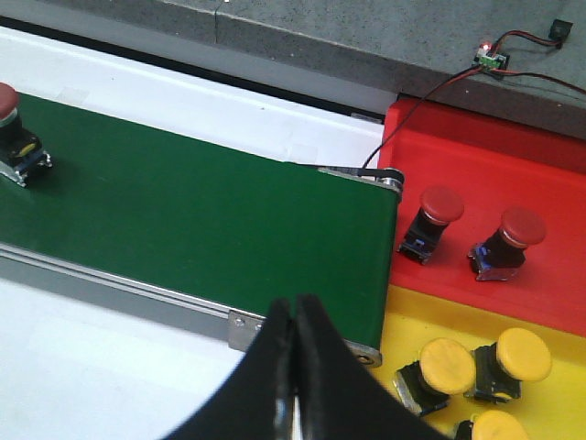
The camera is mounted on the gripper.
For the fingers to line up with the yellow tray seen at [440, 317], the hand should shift 12.7 centimetres to the right.
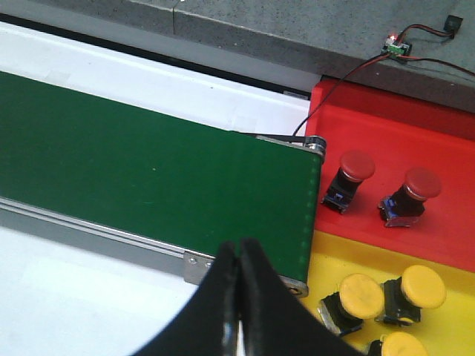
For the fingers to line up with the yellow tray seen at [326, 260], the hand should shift 9.5 centimetres to the right.
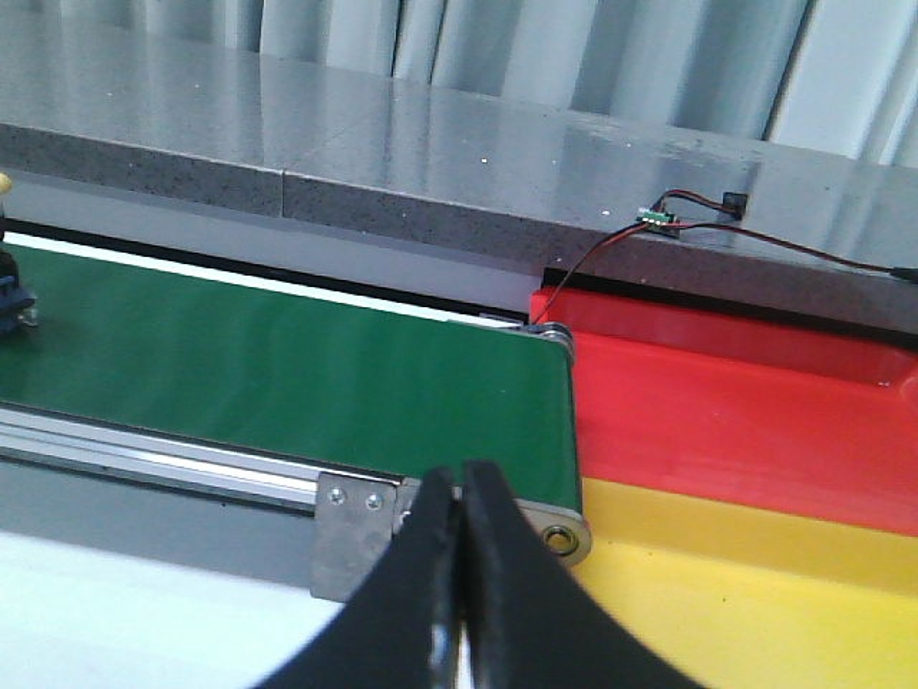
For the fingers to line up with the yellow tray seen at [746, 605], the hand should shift 13.8 centimetres to the right.
